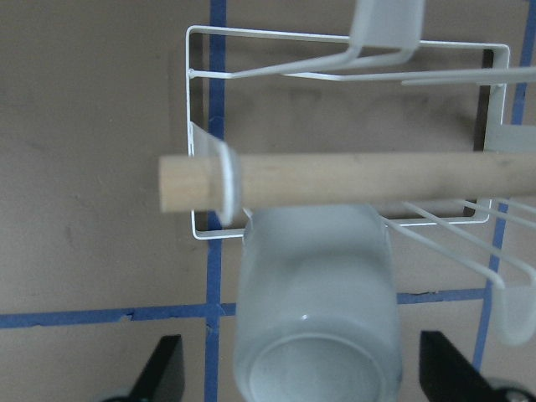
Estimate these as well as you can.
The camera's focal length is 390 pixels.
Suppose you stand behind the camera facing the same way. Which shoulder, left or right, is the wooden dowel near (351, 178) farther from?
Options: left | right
left
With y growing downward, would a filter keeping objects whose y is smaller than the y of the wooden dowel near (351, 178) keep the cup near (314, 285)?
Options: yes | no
no
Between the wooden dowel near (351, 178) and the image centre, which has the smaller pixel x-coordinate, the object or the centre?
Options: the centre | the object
the centre
